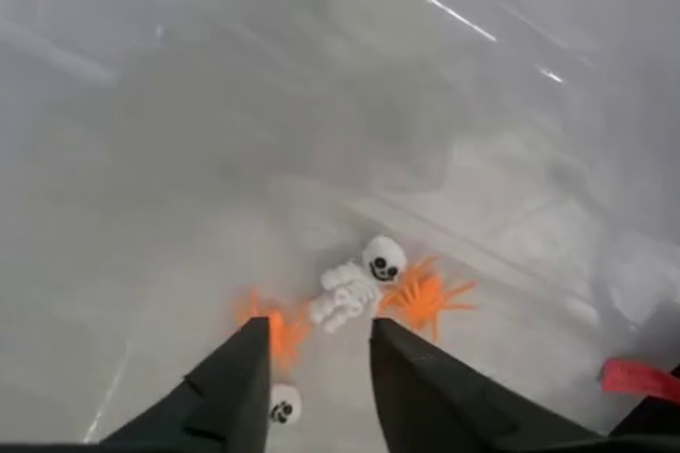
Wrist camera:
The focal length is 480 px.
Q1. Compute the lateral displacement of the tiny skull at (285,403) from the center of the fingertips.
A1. 1.1 centimetres left

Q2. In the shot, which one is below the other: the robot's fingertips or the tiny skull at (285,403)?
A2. the tiny skull at (285,403)

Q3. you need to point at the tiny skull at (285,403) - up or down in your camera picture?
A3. down

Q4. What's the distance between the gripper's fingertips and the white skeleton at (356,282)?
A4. 4.9 centimetres

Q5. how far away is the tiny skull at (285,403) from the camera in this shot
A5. 16.9 centimetres

